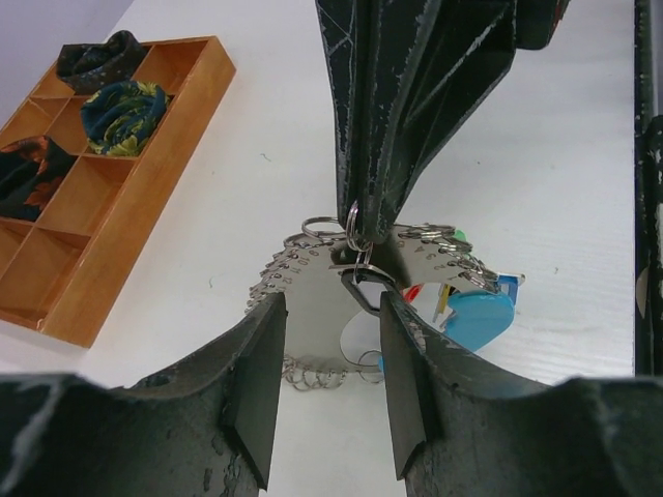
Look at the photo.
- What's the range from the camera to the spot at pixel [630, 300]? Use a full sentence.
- The z-distance from the camera to the spot at pixel [630, 300] is 25 cm.
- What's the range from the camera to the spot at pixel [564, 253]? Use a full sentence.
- The z-distance from the camera to the spot at pixel [564, 253] is 27 cm.
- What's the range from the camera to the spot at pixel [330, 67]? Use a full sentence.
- The z-distance from the camera to the spot at pixel [330, 67] is 11 cm.
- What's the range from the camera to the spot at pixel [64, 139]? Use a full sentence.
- The z-distance from the camera to the spot at pixel [64, 139] is 46 cm.
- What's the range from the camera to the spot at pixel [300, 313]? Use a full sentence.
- The z-distance from the camera to the spot at pixel [300, 313] is 19 cm.
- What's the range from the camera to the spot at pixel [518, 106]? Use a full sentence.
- The z-distance from the camera to the spot at pixel [518, 106] is 34 cm.
